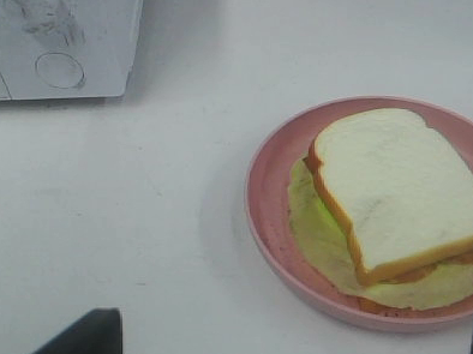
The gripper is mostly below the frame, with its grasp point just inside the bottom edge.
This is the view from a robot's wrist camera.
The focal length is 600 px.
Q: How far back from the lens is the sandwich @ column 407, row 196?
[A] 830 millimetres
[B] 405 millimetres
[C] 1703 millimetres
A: B
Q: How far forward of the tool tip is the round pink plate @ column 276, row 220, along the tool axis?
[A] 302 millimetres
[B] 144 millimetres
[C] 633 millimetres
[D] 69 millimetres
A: A
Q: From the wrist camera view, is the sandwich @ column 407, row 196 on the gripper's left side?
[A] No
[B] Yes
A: A
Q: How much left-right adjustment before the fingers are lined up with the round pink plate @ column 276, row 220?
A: left 10 millimetres
